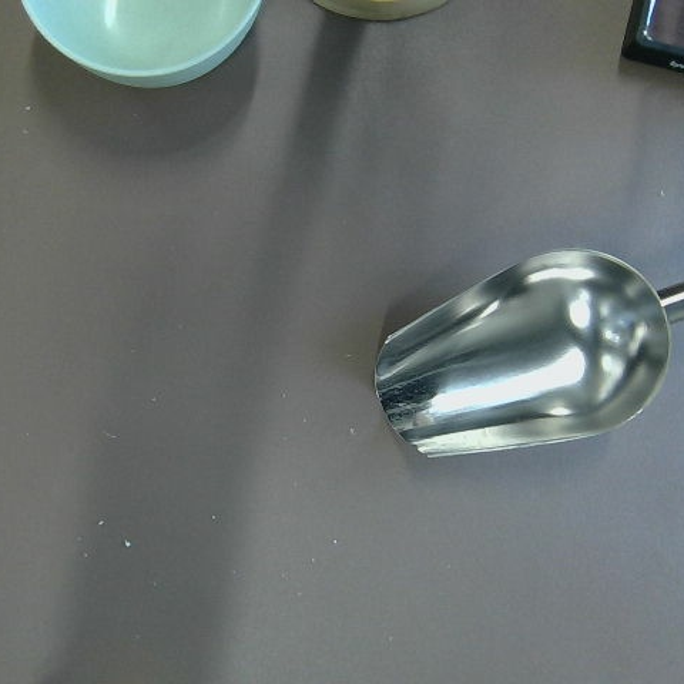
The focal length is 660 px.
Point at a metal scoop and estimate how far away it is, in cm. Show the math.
Position in the image: (550, 352)
Opposite edges: (545, 254), (571, 437)
Size in pixels = sqrt((571 - 545)**2 + (437 - 254)**2) = 185 px
Actual size ~ 9.6 cm
Distance from the camera = focal length * actual size / size in pixels = 660 * 9.6 / 185 = 34.2 cm
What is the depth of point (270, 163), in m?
0.385
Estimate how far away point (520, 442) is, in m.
0.346
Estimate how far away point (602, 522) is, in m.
0.367
